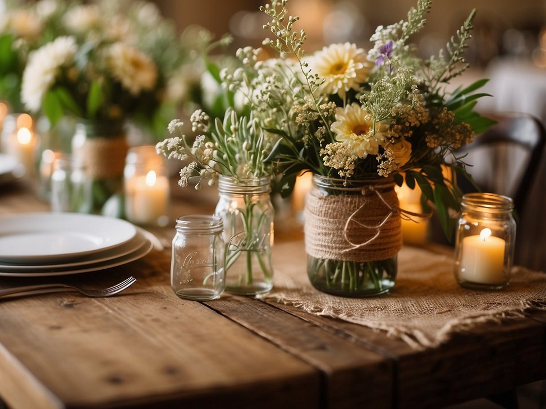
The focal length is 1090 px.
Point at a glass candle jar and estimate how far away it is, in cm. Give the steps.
Location: (485, 242)
Edges: (481, 288), (489, 193)
Span in pixels = √((489 − 481)² + (288 − 193)²) = 95 px
Real span ≈ 11.5 cm
Distance = focal length × real span ÷ span in pixels = 1090 × 11.5 ÷ 95 = 131.9 cm
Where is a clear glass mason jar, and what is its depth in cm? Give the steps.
Location: (352, 235)
Edges: (349, 179), (356, 295)
Span in pixels = √((356 − 349)² + (295 − 179)²) = 116 px
Real span ≈ 13.6 cm
Distance = focal length × real span ÷ span in pixels = 1090 × 13.6 ÷ 116 = 127.8 cm
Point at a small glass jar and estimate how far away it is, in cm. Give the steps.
Location: (247, 233)
Edges: (243, 178), (251, 294)
Span in pixels = √((251 − 243)² + (294 − 178)²) = 116 px
Real span ≈ 14.0 cm
Distance = focal length × real span ÷ span in pixels = 1090 × 14.0 ÷ 116 = 131.6 cm
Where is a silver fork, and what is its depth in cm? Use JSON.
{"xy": [54, 288], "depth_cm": 129.0}
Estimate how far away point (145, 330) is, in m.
1.173
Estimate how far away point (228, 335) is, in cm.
116.3
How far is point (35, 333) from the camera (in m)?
1.154
